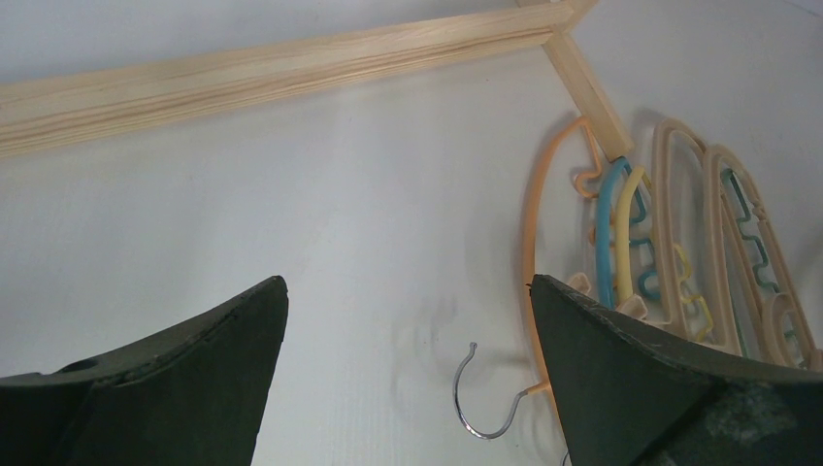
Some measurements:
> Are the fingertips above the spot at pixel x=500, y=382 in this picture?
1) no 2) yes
2
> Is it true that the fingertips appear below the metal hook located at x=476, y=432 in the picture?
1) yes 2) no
2
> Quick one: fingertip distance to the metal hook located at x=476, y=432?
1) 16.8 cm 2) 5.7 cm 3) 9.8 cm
1
